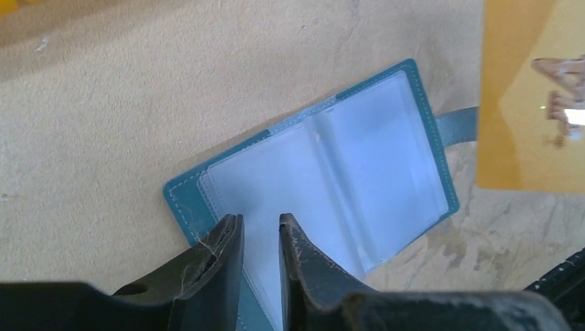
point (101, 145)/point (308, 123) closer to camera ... point (101, 145)
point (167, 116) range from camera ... 15.6 cm
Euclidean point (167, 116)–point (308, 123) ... 7.1 cm
